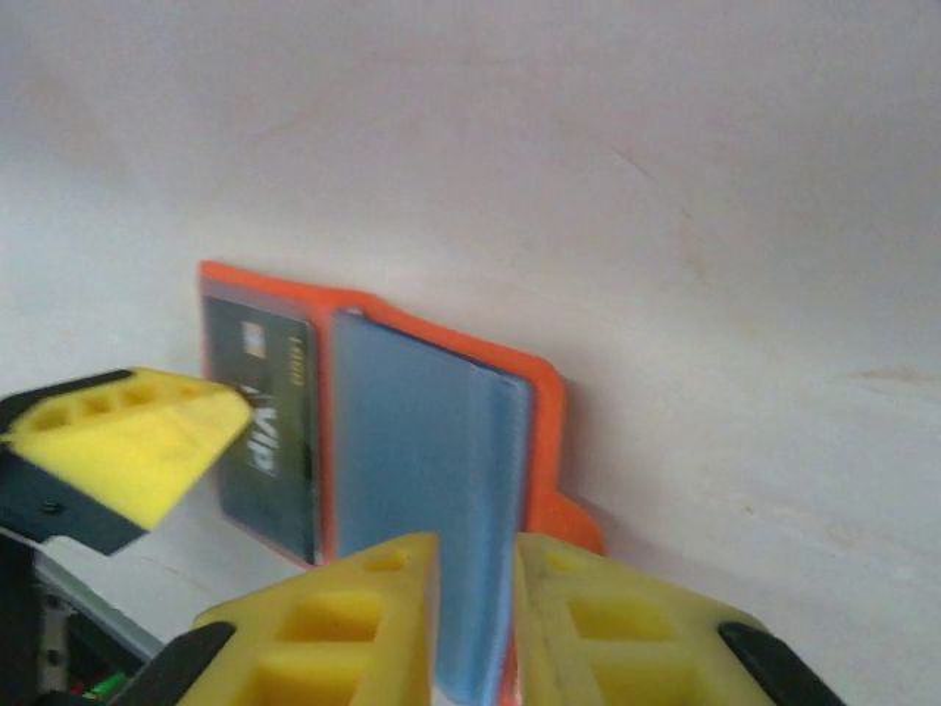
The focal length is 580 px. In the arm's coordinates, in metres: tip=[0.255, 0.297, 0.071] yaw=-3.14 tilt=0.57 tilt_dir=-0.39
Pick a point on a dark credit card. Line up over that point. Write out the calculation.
Dark credit card: at (259, 352)
Going straight down, the gripper lands at: (592, 440)
Error right in the picture ≈ -0.106 m
Error up in the picture ≈ 0.010 m
Picture right, in the arm's axes = (cos(yaw), sin(yaw)) = (cos(-3.14), sin(-3.14)) = (-1.000, -0.002)
Picture up, in the arm's axes = (-sin(yaw), cos(yaw)) = (0.002, -1.000)
Move = error right × picture right + error up × picture up = -0.106 × (-1.000, -0.002) + 0.010 × (0.002, -1.000) = (0.106, -0.010) m
New position = tip + move = (0.255, 0.297) + (0.106, -0.010) = (0.361, 0.287) m
Distance to move = √(0.106² + (-0.010)²) = 0.106 m
Lined up to begin with (within 0.02 m)? 0.106 ≥ 0.02, so no
